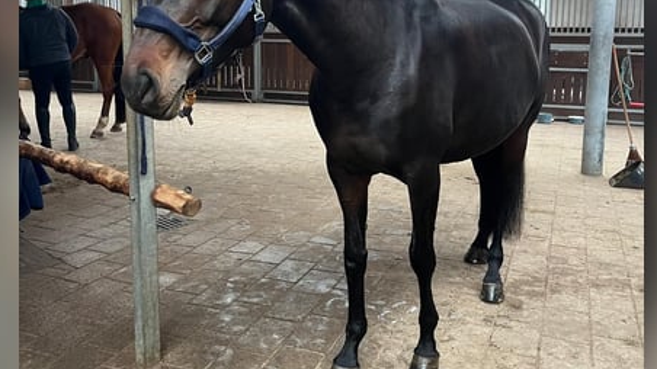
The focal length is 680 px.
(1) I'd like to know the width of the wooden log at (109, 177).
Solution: 0.08 m.
